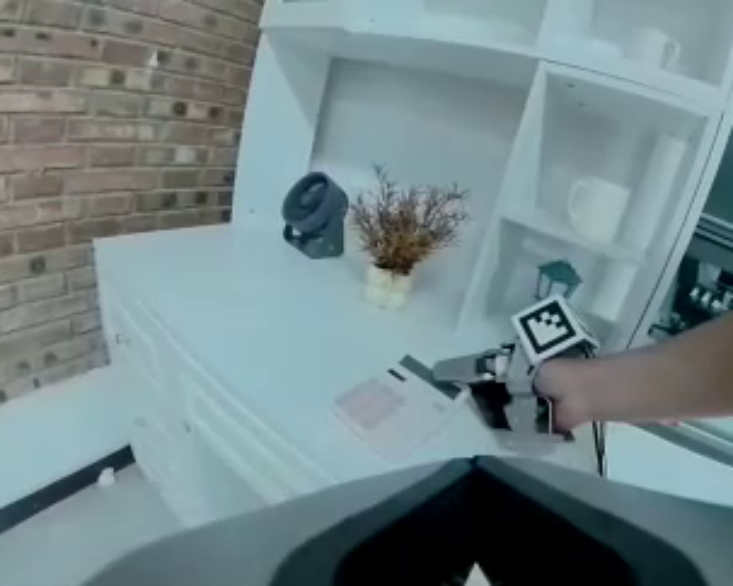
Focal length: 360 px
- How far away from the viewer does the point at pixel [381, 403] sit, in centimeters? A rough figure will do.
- Around 45 centimetres.
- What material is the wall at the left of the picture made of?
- Brick
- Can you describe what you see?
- A hand holds a gripper device with a black-and-white marker over a white desk, which has a dark round fan-like object, a potted plant and a flat pale item on it, with white shelves behind and a brick wall to the left.
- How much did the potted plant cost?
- I can't tell its price from the photo.
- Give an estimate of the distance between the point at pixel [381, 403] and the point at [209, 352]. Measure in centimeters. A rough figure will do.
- About 25 centimetres apart.
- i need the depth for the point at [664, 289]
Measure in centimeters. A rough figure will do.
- Estimated at 42 centimetres.
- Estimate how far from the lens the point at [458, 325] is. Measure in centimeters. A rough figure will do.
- About 66 centimetres from the camera.
